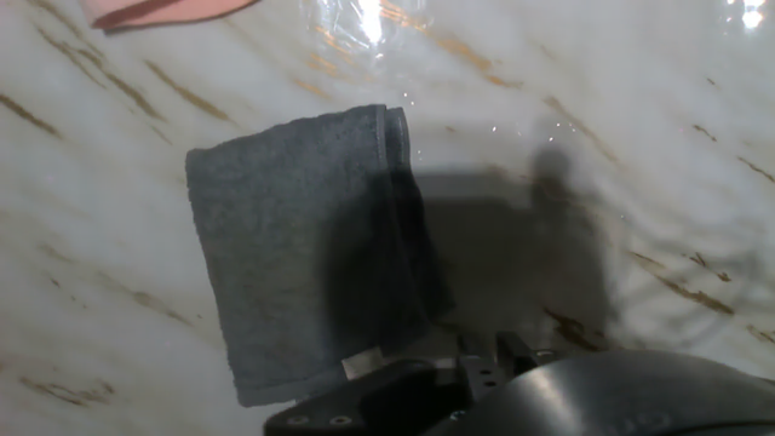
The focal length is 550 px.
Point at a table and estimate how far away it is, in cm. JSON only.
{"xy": [97, 303], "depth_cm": 43.2}
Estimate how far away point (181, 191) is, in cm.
41.3
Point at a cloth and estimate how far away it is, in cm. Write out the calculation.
Location: (297, 242)
Edges: (287, 123), (347, 357)
Size in the image = sqrt((347 - 287)^2 + (357 - 123)^2) = 242 px
True size: about 17.9 cm
Depth = focal length * true size / size in the image = 550 * 17.9 / 242 = 40.7 cm
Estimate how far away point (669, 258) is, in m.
0.44
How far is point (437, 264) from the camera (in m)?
0.43
